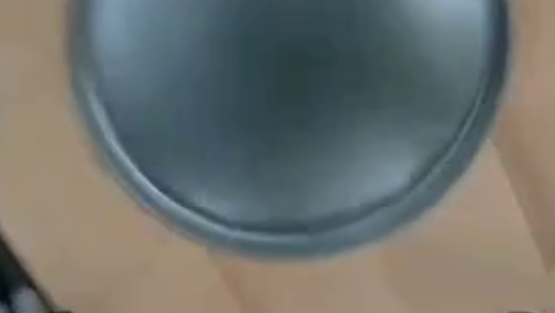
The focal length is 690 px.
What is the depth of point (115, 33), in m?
0.102
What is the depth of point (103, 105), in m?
0.106
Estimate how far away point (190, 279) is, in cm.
22.2
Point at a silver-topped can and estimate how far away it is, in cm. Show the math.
Location: (290, 56)
Edge pixels: (71, 44), (507, 44)
Apparent size = 507 − 71 = 436 px
Real size ≈ 6.5 cm
Distance = focal length × real size / apparent size = 690 × 6.5 / 436 = 10.3 cm
